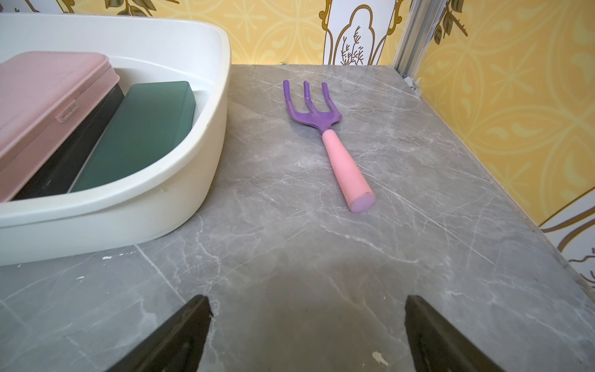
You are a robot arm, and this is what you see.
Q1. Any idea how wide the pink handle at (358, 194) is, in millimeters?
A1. Around 23 mm, I'd say.

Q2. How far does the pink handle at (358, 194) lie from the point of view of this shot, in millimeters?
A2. About 191 mm from the camera.

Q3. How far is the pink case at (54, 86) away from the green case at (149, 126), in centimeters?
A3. Around 8.3 cm, point to point.

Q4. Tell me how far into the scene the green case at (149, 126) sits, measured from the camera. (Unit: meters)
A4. 0.217 m from the camera.

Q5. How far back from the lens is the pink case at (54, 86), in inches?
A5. About 7.8 in from the camera.

